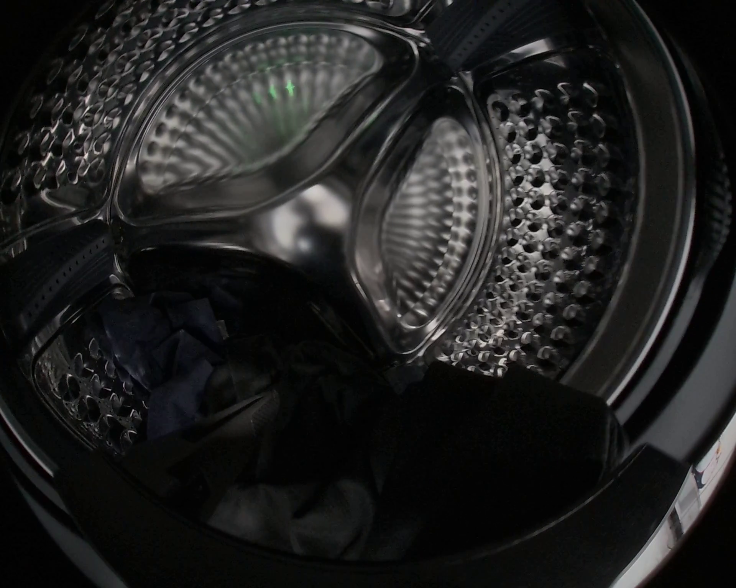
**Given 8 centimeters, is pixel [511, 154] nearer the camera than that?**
No.

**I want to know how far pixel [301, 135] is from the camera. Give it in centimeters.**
Approx. 13.8 centimeters.

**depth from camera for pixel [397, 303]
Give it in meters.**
Approx. 0.256 meters.

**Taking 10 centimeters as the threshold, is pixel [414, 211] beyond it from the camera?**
Yes.

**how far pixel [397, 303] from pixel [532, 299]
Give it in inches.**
Approx. 6.5 inches.

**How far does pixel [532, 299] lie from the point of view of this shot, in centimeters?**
Approx. 19.0 centimeters.

